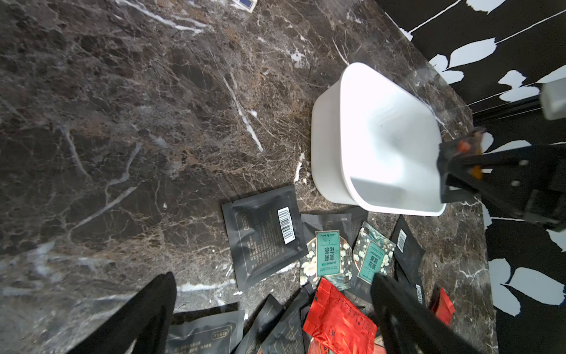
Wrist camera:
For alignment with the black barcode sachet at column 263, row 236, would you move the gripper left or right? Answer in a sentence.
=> To center on the black barcode sachet at column 263, row 236, the arm must translate left.
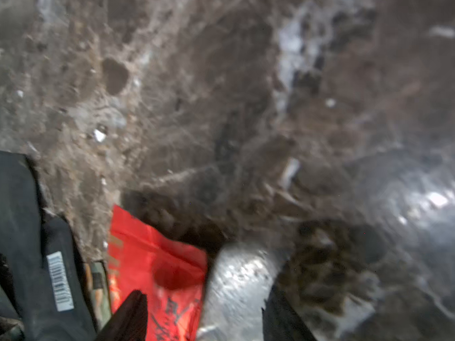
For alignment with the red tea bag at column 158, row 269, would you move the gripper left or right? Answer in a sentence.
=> To center on the red tea bag at column 158, row 269, the arm must translate left.
